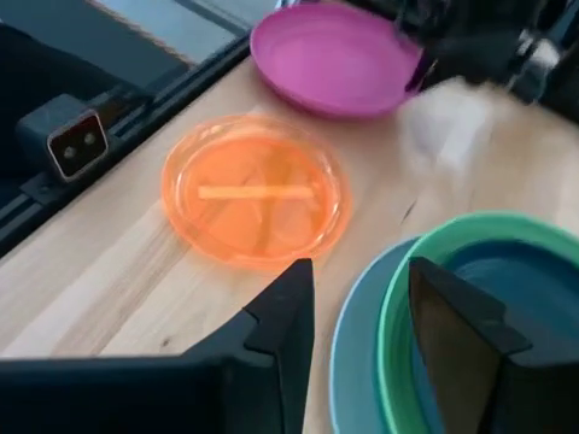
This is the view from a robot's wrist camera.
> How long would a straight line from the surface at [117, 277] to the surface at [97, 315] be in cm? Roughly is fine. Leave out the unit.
3
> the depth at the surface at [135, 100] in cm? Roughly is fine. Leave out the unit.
35
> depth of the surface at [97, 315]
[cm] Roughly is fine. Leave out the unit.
26
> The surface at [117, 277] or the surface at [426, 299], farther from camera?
surface at [117, 277]
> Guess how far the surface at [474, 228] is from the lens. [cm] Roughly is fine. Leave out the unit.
32
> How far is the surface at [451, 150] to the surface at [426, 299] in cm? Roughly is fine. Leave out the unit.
38
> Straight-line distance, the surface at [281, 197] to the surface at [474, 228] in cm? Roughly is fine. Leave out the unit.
17
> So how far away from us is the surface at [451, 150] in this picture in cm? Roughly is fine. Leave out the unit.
42
